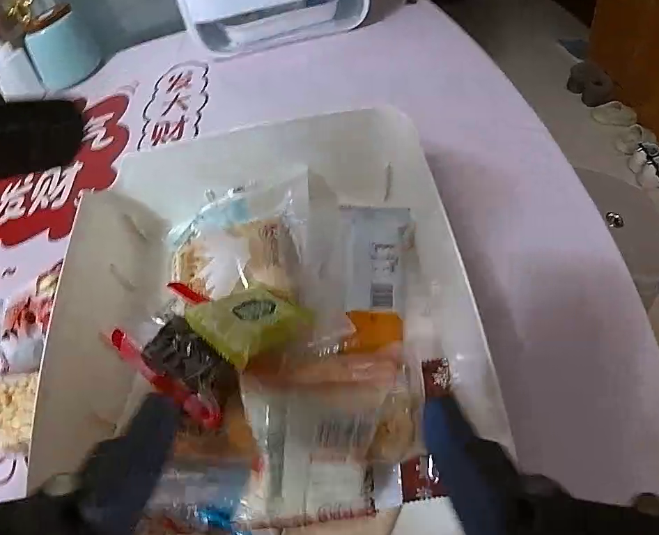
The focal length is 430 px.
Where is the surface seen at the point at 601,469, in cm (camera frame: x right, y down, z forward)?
(18.6, 13.1, 21.9)

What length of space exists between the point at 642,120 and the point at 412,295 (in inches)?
73.18

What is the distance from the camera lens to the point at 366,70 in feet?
1.583

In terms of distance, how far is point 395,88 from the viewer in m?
0.453

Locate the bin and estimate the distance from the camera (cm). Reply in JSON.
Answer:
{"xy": [269, 127], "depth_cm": 29.6}

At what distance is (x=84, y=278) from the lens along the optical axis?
0.856 feet

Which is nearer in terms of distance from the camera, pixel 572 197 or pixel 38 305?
pixel 38 305

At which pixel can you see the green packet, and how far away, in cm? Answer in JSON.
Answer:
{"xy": [252, 319], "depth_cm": 23.3}

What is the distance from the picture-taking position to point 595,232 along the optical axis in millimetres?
322

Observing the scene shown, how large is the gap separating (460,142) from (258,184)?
20.4 cm

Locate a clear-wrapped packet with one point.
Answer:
(325,420)

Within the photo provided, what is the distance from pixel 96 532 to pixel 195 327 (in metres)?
0.173

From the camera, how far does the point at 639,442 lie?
0.733 ft

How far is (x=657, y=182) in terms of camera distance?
123.6 cm

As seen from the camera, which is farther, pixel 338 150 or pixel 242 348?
pixel 338 150

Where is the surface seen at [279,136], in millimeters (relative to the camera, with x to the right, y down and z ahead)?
(-36, -97, 304)

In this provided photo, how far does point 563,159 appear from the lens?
0.372 m

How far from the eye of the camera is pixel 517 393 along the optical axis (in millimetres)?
258

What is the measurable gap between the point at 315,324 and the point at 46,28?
634 millimetres

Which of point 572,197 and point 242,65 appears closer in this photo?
point 572,197
